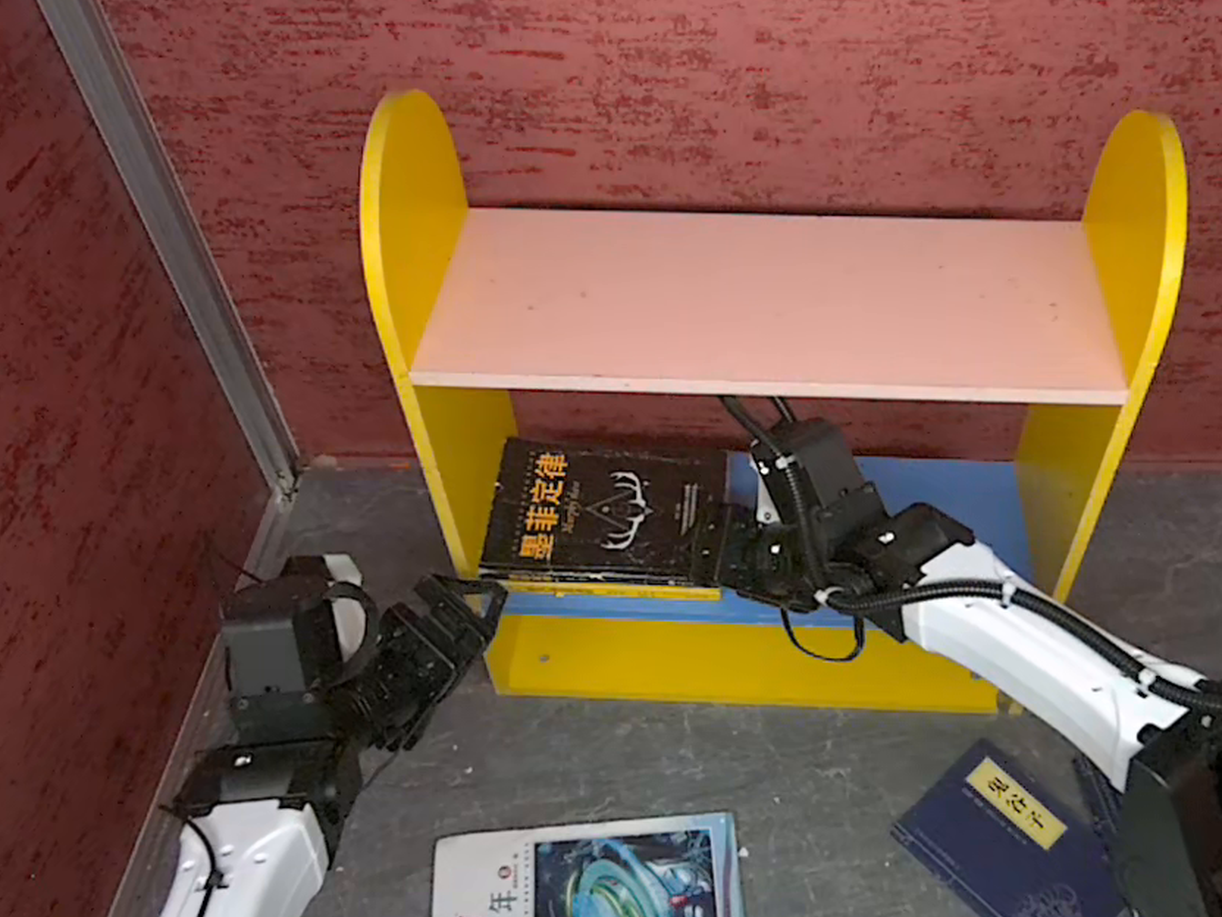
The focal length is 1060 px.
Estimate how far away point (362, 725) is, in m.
0.689
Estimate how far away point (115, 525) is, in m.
0.954
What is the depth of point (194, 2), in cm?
88.8
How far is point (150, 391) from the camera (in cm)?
101.5
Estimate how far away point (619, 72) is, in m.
0.919
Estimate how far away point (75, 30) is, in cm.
87.7
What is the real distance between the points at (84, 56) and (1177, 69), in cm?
92.9
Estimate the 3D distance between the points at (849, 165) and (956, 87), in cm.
11.4
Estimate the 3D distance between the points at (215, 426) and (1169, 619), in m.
1.048
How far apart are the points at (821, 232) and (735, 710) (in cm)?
44.9
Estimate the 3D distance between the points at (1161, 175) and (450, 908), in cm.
77.6
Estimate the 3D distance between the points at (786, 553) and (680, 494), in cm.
21.7
